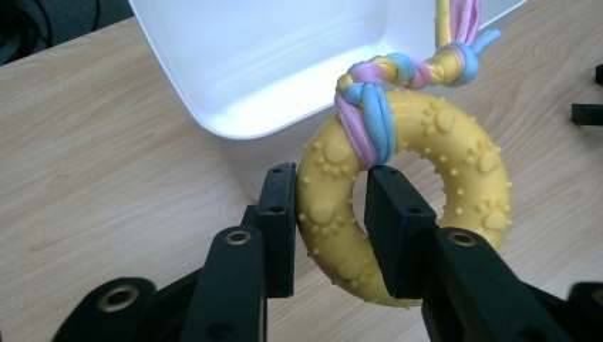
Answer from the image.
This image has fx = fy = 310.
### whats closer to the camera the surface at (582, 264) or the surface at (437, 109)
The surface at (437, 109)

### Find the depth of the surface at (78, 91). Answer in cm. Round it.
35 cm

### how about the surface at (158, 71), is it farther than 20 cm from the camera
Yes

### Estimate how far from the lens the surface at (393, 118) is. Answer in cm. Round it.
8 cm

